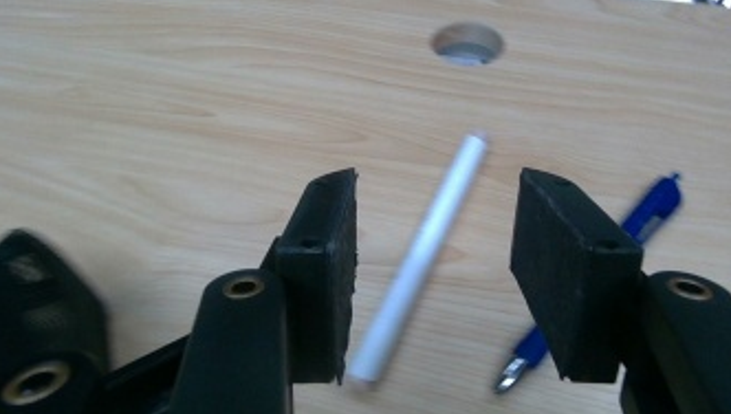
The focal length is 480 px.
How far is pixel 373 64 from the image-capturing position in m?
0.31

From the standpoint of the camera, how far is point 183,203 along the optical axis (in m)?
0.26

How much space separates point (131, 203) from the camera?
26.0 cm

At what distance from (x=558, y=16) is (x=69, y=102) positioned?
13.25 inches

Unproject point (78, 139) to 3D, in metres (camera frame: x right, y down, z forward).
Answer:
(-0.172, -0.041, 0.293)

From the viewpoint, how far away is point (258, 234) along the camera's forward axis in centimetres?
24.1

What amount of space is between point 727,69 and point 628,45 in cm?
6.0

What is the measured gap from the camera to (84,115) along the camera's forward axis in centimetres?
30.5

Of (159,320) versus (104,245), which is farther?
(104,245)

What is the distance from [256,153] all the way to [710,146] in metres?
0.25

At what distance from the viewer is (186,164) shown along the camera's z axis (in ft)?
0.90

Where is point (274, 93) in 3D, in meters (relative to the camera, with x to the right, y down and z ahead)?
(-0.057, -0.072, 0.304)

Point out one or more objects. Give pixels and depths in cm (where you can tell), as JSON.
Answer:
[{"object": "blue pen", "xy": [628, 232]}, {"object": "white pen", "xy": [421, 260], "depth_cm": 21.3}]

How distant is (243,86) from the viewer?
31.0 cm

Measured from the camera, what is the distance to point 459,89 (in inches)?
11.53

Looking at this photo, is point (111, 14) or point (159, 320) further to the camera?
point (111, 14)

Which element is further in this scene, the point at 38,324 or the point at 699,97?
the point at 699,97

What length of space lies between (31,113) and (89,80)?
1.58 inches
